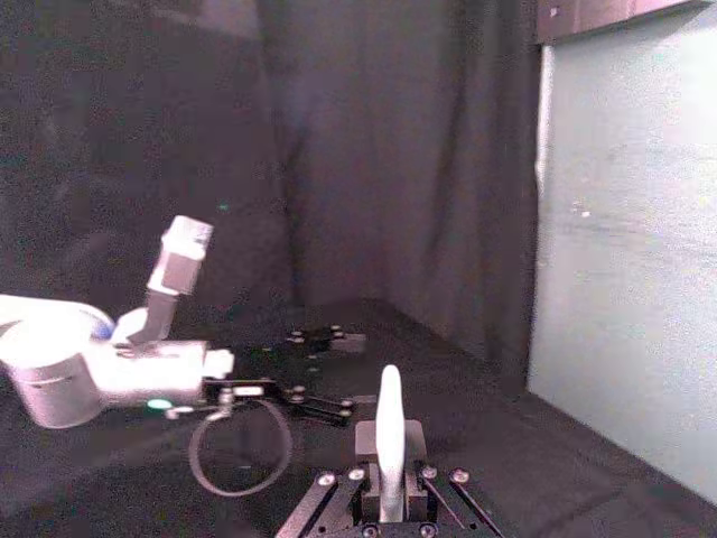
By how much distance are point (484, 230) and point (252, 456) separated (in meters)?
0.636

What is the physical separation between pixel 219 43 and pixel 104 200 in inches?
12.44

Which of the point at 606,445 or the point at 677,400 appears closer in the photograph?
the point at 606,445

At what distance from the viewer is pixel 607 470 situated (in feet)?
1.387

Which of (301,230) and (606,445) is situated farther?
(301,230)

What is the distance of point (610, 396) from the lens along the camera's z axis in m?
0.803

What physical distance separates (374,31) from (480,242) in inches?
17.54

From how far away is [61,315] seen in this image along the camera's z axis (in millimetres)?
387

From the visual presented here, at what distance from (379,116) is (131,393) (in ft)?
2.102

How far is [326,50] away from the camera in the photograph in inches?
30.00

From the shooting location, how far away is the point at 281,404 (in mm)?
396

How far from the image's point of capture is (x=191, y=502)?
0.401 m

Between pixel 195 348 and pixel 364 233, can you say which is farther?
pixel 364 233

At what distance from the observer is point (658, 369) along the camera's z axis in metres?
0.715

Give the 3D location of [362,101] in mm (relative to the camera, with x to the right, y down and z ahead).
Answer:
(8, -309, 805)

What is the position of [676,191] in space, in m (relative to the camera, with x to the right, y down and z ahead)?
(0.474, -0.118, 0.651)

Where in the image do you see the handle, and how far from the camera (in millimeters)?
(389, 430), 139 millimeters

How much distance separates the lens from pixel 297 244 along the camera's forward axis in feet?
2.844
